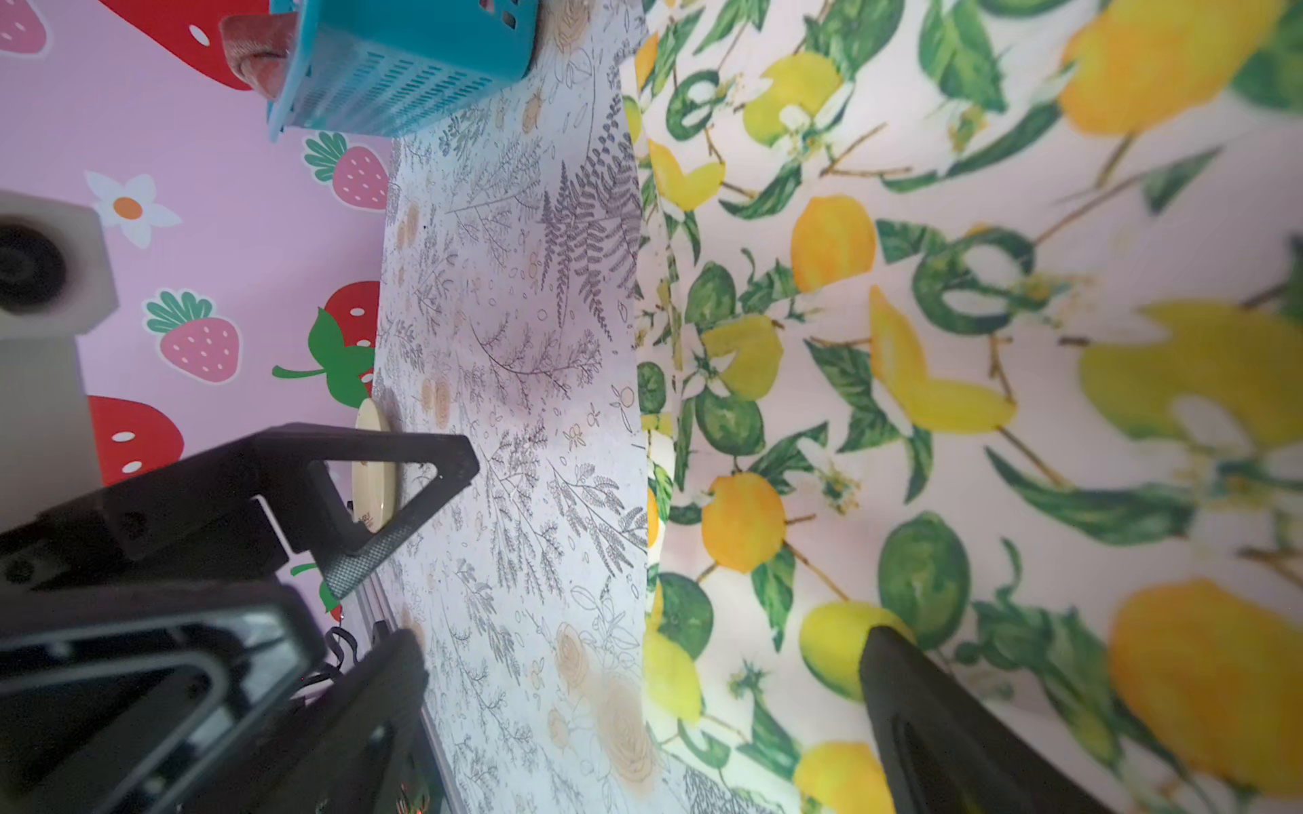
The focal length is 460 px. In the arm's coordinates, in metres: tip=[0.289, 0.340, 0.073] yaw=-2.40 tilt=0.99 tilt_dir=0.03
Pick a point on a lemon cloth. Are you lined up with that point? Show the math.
Lemon cloth: at (988, 353)
Going straight down, the gripper lands at: (749, 613)
Gap right in the picture ≈ 0.055 m
Gap up in the picture ≈ 0.055 m
Picture right, in the arm's axes = (cos(yaw), sin(yaw)) = (cos(-2.40), sin(-2.40)) = (-0.737, -0.675)
Picture up, in the arm's axes = (-sin(yaw), cos(yaw)) = (0.675, -0.737)
Move = gap right × picture right + gap up × picture up = 0.055 × (-0.737, -0.675) + 0.055 × (0.675, -0.737) = (-0.003, -0.078) m
Target = tip + move = (0.289, 0.340) + (-0.003, -0.078) = (0.286, 0.262) m
Length of the move = √((-0.003)² + (-0.078)²) = 0.078 m
Lined up (within 0.02 m)? 0.078 ≥ 0.02, so no
